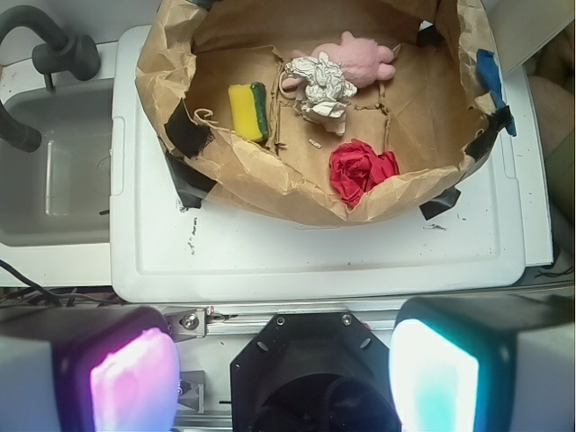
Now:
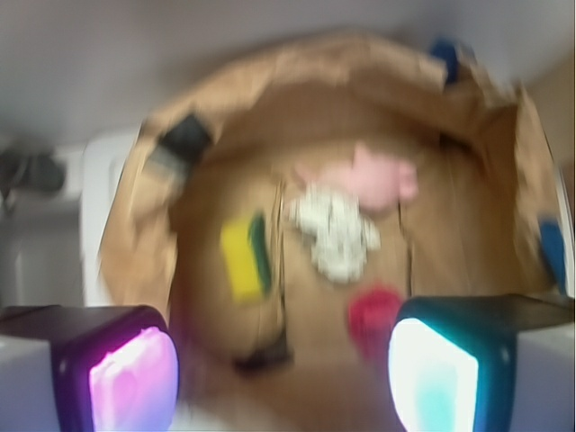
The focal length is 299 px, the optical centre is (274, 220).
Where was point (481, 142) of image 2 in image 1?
[443, 23]
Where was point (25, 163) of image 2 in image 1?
[73, 40]
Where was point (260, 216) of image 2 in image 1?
[262, 85]
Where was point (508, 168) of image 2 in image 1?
[455, 26]
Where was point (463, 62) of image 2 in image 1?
out of view
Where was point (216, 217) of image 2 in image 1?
[226, 89]
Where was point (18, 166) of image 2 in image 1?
[67, 42]
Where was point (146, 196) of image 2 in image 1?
[178, 16]
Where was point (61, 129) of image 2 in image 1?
[105, 16]
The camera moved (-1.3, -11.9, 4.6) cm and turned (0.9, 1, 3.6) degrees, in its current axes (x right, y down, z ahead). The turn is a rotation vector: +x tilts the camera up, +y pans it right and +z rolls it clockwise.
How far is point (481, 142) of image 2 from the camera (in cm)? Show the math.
Match in image 1: (443, 23)
Lens distortion: too large to triangulate
Estimated depth ≈ 19.4 cm
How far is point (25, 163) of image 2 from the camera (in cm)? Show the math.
Match in image 1: (73, 40)
Lens distortion: too large to triangulate
Estimated depth ≈ 23.6 cm
